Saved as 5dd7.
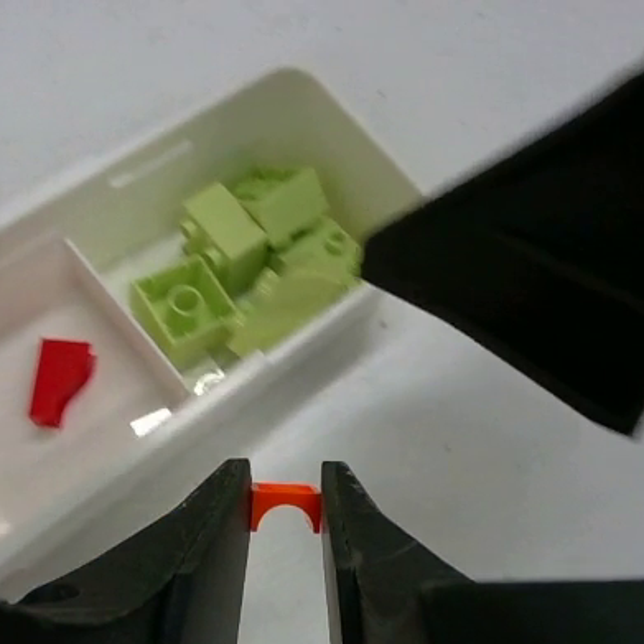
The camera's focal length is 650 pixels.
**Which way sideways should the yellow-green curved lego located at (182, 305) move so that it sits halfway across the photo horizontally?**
Right.

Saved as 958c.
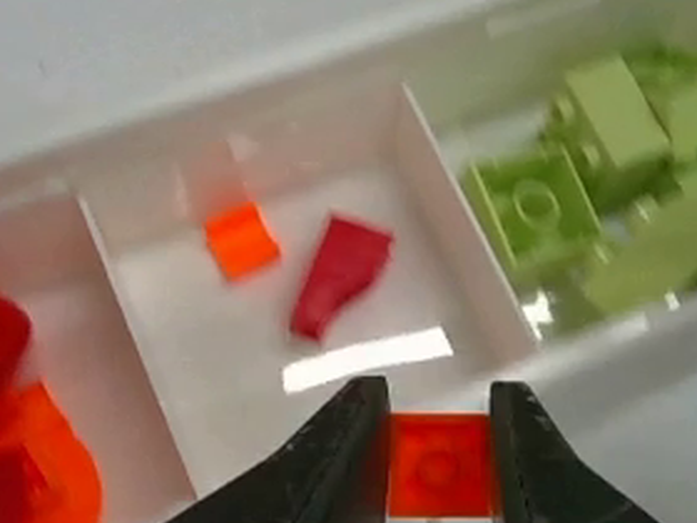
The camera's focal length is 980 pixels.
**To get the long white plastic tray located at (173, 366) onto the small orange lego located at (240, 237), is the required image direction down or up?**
Up.

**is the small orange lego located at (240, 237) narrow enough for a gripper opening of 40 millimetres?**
Yes.

